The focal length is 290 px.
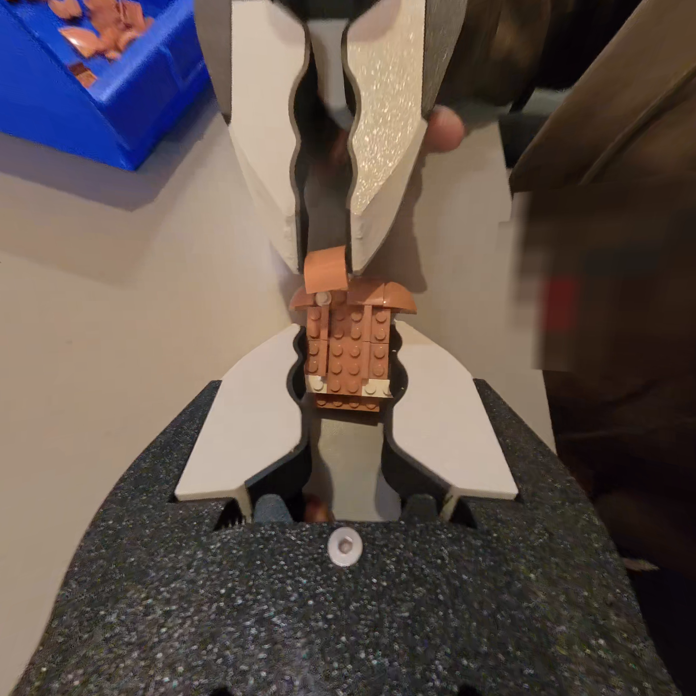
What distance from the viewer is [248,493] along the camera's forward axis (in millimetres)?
63

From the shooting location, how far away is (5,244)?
7.09 inches

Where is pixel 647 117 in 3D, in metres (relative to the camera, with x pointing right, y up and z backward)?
(0.156, 0.119, -0.152)

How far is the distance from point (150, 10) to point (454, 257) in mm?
358

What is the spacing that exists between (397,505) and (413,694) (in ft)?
0.384

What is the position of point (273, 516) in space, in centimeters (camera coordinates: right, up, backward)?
(-1.5, -3.3, -5.7)

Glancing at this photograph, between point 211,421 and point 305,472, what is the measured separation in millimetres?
29

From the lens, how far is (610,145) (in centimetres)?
16.8

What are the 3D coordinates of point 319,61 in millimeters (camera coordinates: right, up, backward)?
(-12, 120, -123)

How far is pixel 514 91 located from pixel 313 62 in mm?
241

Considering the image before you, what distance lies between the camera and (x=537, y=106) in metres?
0.289

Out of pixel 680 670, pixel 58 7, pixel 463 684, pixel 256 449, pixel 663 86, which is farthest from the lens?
pixel 58 7

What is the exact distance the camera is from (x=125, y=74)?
0.163 meters

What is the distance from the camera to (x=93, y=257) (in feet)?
0.595

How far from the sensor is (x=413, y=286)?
191 mm

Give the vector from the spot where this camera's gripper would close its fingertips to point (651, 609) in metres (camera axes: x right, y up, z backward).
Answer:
(0.226, -0.204, -0.073)

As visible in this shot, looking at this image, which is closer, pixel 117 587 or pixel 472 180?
pixel 117 587

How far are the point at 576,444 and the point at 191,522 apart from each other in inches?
10.62

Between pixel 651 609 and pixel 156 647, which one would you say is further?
pixel 651 609

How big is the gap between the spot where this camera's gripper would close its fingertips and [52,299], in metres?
0.174

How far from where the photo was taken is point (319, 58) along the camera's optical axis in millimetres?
122

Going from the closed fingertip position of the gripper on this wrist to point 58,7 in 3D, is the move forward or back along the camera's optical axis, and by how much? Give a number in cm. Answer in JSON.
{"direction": "forward", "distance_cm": 10.1}

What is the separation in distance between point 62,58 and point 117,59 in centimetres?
14.0

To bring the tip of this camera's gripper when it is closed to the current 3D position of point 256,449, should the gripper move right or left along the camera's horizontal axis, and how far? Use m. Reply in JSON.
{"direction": "left", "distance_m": 0.021}

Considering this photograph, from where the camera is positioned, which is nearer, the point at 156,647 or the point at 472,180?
the point at 156,647

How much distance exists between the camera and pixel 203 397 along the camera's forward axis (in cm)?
8.6

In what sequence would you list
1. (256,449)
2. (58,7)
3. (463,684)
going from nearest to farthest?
(463,684), (256,449), (58,7)
